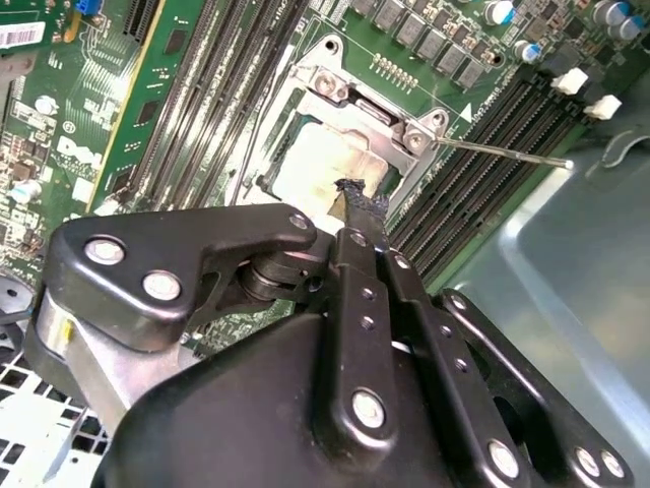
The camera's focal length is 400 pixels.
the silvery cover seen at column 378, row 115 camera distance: 6.7 inches
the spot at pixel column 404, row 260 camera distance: 5.2 inches
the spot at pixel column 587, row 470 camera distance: 3.0 inches
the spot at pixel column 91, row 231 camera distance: 2.8 inches
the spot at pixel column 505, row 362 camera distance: 4.0 inches
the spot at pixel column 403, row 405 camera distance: 3.0 inches
